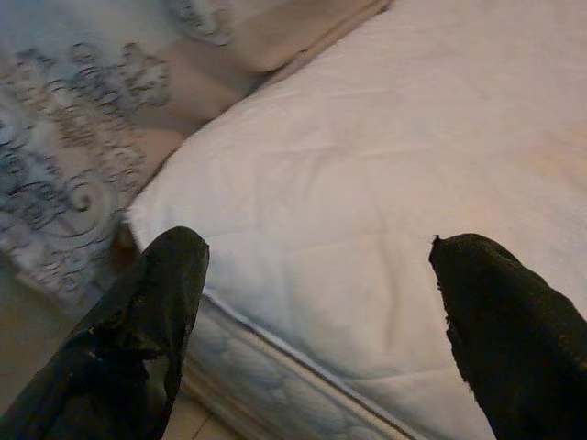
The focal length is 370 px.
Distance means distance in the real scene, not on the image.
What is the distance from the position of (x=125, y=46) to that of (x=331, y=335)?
13.23 inches

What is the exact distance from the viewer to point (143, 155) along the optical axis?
393 millimetres

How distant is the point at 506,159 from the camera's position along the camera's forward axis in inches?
16.17

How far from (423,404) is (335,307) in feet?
0.329

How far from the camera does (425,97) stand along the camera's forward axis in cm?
50.0

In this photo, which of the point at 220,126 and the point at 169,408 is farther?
the point at 220,126

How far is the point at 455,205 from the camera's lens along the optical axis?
1.187 feet

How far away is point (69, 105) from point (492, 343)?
1.205ft

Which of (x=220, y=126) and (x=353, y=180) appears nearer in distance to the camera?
(x=353, y=180)

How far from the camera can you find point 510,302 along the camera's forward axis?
7.2cm

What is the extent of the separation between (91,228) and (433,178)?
343 mm

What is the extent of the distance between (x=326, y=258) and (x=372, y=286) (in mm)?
46

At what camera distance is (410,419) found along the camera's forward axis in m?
0.301

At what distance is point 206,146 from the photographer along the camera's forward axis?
44.1 cm

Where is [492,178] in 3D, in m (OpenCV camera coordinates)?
(0.212, -0.038, 0.389)

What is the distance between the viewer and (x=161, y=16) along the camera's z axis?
38.1cm

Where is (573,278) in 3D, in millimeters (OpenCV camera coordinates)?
(235, 53, 306)

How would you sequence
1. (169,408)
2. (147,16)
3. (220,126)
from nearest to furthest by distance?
(169,408) < (147,16) < (220,126)

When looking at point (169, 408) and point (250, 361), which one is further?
point (250, 361)

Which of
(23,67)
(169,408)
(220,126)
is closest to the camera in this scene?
(169,408)

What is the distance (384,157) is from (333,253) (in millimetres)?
142

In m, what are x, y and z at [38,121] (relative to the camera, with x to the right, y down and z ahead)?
(-0.207, -0.076, 0.299)

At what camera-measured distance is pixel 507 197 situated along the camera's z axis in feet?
1.215
